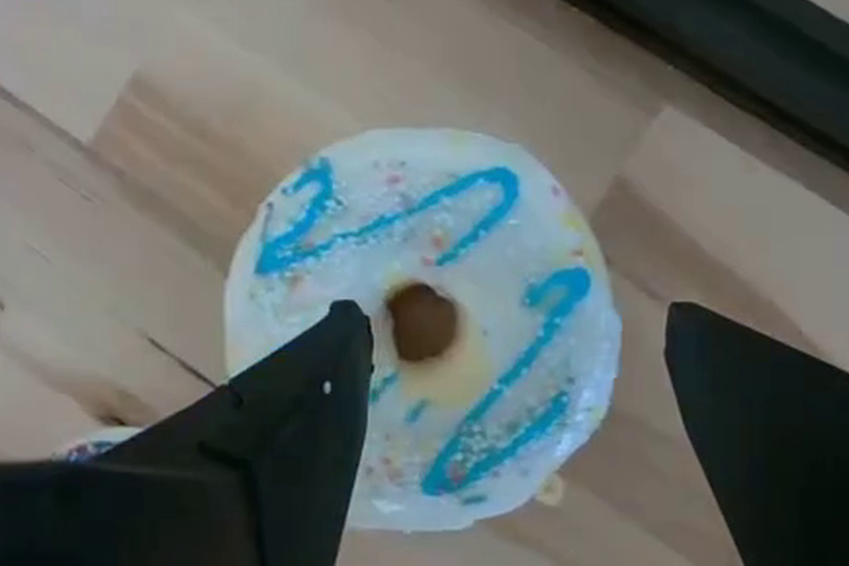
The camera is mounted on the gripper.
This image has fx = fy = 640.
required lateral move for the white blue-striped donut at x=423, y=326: left
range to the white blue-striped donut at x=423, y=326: 13 cm
